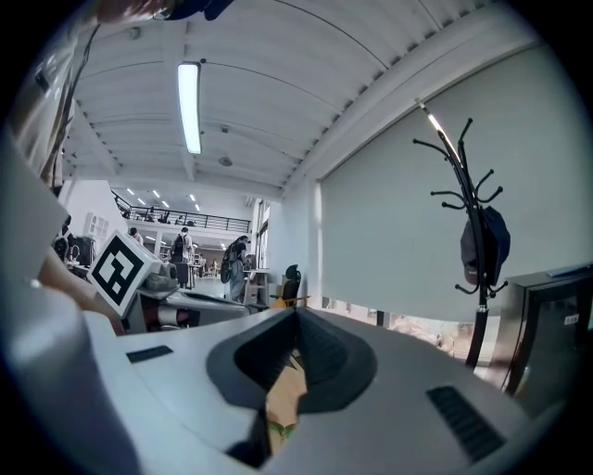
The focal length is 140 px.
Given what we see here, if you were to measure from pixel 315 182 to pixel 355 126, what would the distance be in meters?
1.08

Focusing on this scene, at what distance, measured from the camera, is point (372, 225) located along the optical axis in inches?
50.45

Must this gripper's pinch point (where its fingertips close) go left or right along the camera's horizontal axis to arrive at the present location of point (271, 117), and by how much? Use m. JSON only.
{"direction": "left", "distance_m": 0.333}

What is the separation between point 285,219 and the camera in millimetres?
2796

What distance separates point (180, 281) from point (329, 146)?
140.76 inches

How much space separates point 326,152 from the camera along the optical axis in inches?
68.87

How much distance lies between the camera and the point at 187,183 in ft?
7.07

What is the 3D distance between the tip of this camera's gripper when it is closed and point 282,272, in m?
2.64

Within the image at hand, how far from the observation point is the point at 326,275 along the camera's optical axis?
184.7 cm

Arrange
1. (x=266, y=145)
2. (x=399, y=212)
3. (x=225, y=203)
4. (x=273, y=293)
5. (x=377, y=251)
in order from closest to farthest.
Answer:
(x=399, y=212)
(x=377, y=251)
(x=266, y=145)
(x=273, y=293)
(x=225, y=203)

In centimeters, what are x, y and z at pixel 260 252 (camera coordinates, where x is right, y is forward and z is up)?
(-104.2, 378.2, -39.1)

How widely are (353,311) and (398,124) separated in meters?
2.28

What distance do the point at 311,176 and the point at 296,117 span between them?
955 mm

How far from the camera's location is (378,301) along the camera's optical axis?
1.11 m

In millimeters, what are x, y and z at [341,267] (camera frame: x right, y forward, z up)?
(516, 1612, -347)

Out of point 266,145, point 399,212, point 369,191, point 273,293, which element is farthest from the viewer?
point 273,293

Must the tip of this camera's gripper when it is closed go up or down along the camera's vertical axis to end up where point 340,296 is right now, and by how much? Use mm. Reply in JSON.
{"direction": "down", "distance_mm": 637}

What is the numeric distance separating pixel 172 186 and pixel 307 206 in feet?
8.95

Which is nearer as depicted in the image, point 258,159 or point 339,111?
point 339,111

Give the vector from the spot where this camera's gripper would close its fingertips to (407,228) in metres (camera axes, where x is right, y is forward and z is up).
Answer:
(0.895, 0.862, 0.135)

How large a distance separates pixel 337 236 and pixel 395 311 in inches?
41.77

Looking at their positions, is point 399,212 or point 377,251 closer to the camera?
point 399,212

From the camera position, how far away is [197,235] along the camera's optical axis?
11.160ft

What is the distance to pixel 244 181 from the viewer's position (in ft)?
8.85

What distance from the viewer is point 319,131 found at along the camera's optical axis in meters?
1.61

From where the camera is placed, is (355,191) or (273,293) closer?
(355,191)

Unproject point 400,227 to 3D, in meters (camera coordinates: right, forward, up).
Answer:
(0.864, 1.022, 0.093)
